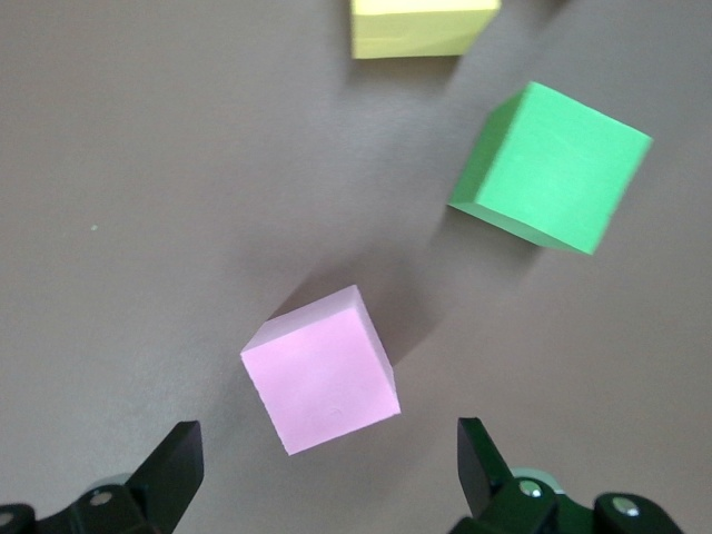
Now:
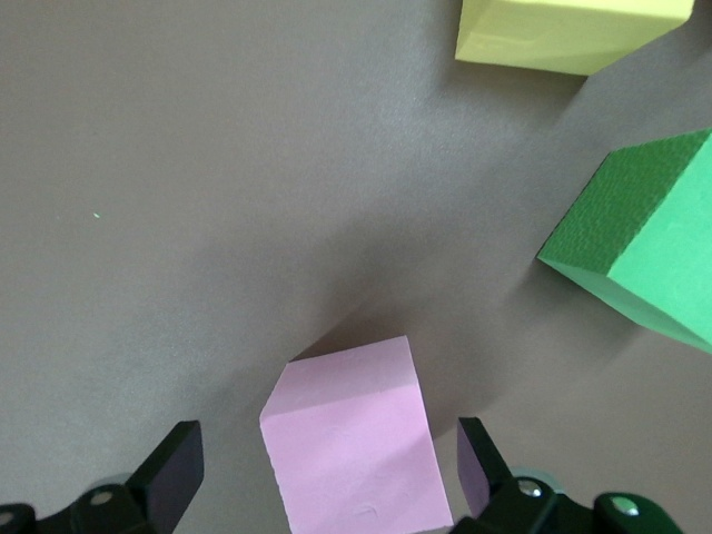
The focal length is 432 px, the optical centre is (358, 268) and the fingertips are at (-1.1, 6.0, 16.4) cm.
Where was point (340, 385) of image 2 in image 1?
[301, 322]
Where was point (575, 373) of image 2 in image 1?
[495, 293]
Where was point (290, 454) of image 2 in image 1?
[269, 377]
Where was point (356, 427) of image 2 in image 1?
[315, 347]
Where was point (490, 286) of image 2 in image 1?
[414, 233]
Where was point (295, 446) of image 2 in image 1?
[271, 370]
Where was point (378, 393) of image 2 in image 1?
[328, 318]
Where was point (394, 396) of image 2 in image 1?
[338, 319]
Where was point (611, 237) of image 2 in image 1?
[479, 174]
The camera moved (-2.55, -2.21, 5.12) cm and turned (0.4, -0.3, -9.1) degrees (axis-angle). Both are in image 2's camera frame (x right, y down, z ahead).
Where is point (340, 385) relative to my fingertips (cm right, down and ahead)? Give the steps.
In image 1: (301, 322)
Lens distortion: small
Corrected for the turn = (301, 322) rotated by (-0.4, 0.3, 9.1) degrees = (295, 315)
Shift in y = 315 − 385 = -70 px
Pixels from centre = 315 − 268 = 47 px
Depth = (focal length × move down − pixels from centre × move ahead) ÷ shift = (432 × (-2.21) − 47 × 5.12) ÷ (-70) = (-954.72 − 240.64) ÷ (-70) = -1195.36 ÷ (-70) = 17.1 cm
Right of the camera = (x − centre x) × depth ÷ focal length = (340 − 358) × 17.1 ÷ 432 = -0.7 cm
Down from the camera = (y − centre y) × depth ÷ focal length = (385 − 268) × 17.1 ÷ 432 = 4.6 cm
From the fingertips = (right, down, depth) − fingertips = (-0.7, 4.6, 17.1) − (-1.1, 6.0, 16.4) = (0.4, -1.4, 0.7) cm
Between the fingers? maybe
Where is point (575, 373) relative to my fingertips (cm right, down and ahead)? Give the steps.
In image 1: (495, 293)
Lens distortion: small
Corrected for the turn = (495, 293) rotated by (-0.4, 0.3, 9.1) degrees = (492, 318)
Shift in x = 492 − 575 = -83 px
Pixels from centre = 492 − 358 = 134 px
Depth = (focal length × move right − pixels from centre × move ahead) ÷ shift = (432 × (-2.55) − 134 × 5.12) ÷ (-83) = (-1101.6 − 686.08) ÷ (-83) = -1787.68 ÷ (-83) = 21.5 cm
Right of the camera ≈ 10.9 cm
Down from the camera ≈ 5.3 cm
From the fingertips = (right, down, depth) − fingertips = (10.9, 5.3, 21.5) − (-1.1, 6.0, 16.4) = (12.0, -0.7, 5.1) cm
Between the fingers? no
